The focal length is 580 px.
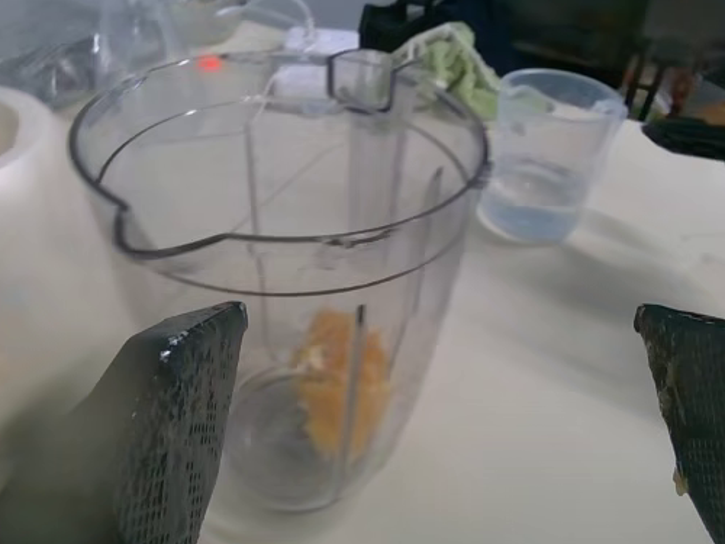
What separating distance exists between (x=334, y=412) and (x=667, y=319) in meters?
0.143

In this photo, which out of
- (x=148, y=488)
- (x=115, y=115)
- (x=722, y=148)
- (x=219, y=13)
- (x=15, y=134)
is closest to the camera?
(x=148, y=488)

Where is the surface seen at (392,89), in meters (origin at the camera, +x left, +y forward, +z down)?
(-0.012, 0.228, -0.073)

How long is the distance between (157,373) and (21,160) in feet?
0.611

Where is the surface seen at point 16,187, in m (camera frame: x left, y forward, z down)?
(0.125, 0.209, -0.030)

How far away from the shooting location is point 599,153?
427 millimetres

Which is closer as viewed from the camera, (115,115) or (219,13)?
(115,115)

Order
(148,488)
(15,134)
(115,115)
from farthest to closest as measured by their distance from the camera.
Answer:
1. (15,134)
2. (115,115)
3. (148,488)

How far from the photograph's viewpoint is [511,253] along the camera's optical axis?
431 mm

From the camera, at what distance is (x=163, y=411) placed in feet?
0.211

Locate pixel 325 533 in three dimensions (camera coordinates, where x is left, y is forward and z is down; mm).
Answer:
(17, 260, 120)

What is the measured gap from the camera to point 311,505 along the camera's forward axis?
268 mm

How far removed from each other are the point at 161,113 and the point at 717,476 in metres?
0.197

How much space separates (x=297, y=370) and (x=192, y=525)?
11.2cm

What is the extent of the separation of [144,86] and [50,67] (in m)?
0.414

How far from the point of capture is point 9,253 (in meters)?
0.212

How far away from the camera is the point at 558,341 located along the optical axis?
0.361 meters

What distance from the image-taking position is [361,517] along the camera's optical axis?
0.267m

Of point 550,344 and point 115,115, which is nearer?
point 115,115

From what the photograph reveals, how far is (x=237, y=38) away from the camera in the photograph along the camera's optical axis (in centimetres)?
71.7

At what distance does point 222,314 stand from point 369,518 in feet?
0.680

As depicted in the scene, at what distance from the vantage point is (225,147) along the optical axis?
23.5 cm

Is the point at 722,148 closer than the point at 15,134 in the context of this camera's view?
No
